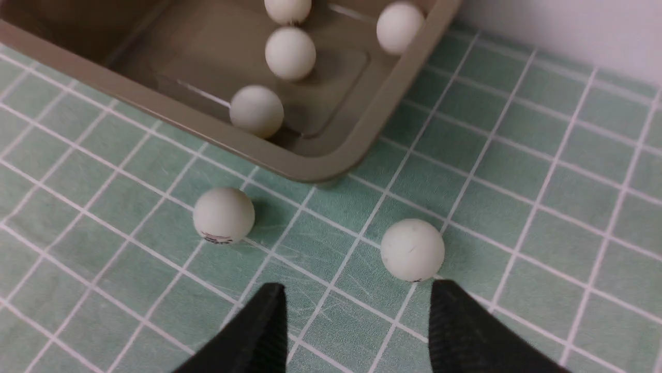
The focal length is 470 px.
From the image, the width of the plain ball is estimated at 3.6 centimetres.
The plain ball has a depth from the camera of 25.7 centimetres.
